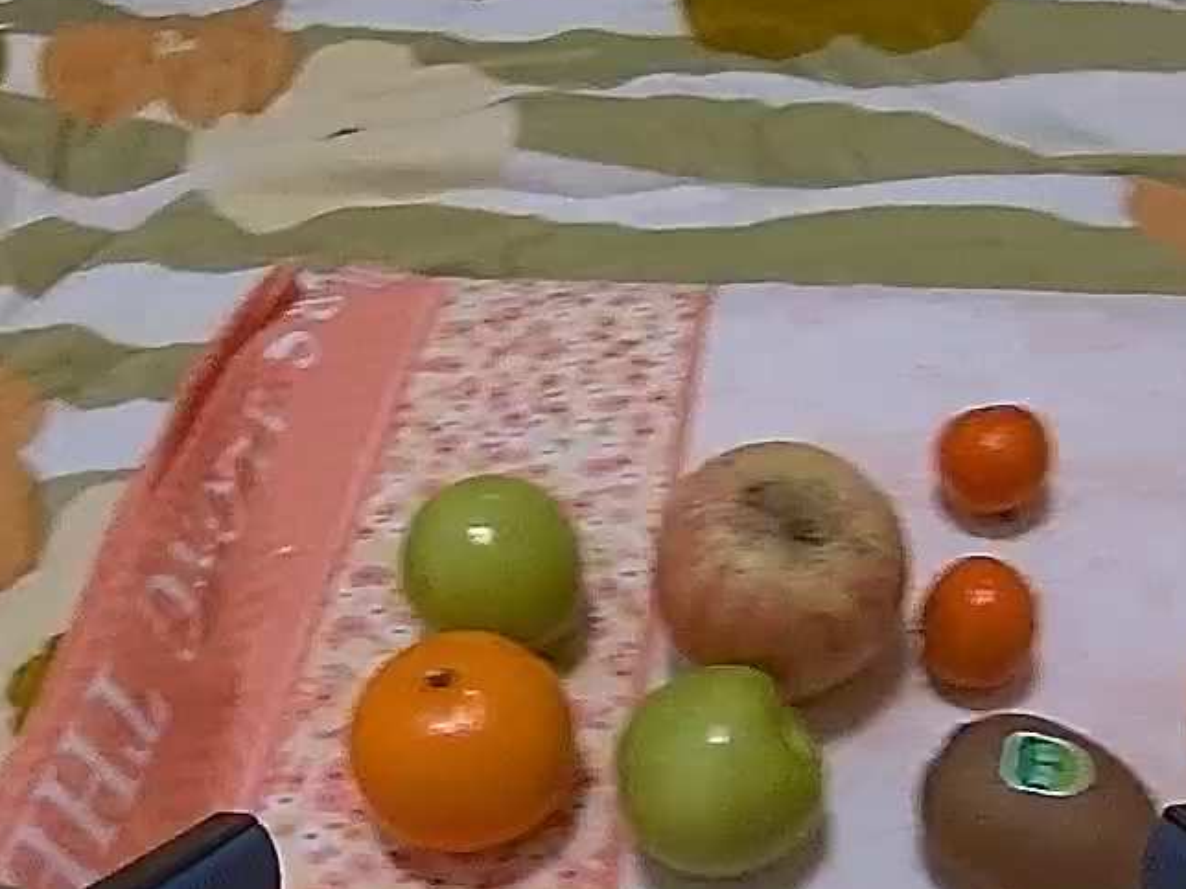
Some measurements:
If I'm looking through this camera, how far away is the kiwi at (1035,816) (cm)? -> 32.1
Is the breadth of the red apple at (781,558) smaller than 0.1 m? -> yes
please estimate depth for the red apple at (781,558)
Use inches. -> 14.1
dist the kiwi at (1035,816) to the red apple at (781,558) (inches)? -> 3.7
